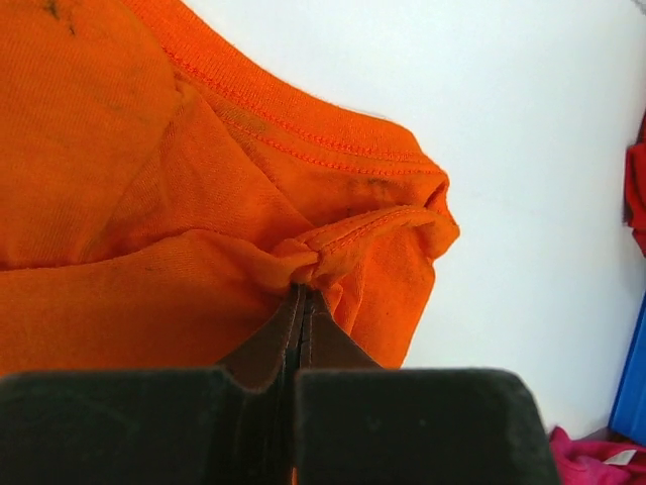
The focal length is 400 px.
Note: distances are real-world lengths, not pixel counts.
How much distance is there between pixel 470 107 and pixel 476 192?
40 mm

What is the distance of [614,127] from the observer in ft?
0.848

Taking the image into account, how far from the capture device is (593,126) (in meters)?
0.243

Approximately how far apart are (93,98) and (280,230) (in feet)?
0.214

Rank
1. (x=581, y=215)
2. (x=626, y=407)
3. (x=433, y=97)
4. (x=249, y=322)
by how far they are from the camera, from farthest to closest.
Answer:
(x=626, y=407), (x=581, y=215), (x=433, y=97), (x=249, y=322)

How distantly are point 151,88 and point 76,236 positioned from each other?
0.148 ft

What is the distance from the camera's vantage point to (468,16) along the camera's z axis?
0.165 m

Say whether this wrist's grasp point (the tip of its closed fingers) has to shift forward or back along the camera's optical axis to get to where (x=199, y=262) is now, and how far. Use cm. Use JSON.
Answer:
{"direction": "back", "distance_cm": 2.7}

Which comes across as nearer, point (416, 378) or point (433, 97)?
point (416, 378)

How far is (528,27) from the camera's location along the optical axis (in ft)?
0.617

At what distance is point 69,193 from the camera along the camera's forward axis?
10.1 cm

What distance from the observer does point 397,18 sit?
145 millimetres

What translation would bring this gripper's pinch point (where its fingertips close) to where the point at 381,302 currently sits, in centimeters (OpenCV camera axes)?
(2.8, 0.3, 0.8)

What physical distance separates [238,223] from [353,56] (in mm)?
72

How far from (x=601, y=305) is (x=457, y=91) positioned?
24.1 centimetres

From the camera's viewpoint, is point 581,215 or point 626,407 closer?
point 581,215

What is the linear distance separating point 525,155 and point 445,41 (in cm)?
8.3

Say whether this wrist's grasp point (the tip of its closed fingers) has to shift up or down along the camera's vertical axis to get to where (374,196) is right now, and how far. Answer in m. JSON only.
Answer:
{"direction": "up", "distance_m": 0.038}

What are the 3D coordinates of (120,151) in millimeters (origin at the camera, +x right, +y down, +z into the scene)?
(-56, -26, 106)

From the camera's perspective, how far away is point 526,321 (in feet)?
0.813

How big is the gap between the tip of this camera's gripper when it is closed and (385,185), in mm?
51

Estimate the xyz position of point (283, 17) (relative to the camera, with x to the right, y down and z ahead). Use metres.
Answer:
(-0.013, -0.072, 0.122)

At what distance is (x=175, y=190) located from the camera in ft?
0.385

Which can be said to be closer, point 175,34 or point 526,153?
point 175,34

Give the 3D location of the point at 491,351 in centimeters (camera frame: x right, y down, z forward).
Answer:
(9.7, 6.1, 23.1)

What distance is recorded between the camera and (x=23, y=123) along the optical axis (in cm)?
9.3

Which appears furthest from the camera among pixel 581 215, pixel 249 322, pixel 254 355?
pixel 581 215
